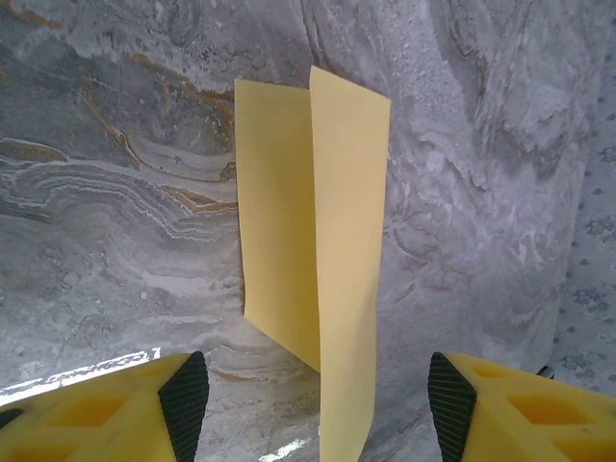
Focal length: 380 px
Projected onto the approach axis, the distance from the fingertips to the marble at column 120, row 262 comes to 4cm.
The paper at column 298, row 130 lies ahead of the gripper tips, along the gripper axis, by 10cm.
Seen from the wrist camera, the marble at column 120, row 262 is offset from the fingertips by 7cm to the left.
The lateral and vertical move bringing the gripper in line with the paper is 1cm to the left and 4cm up.
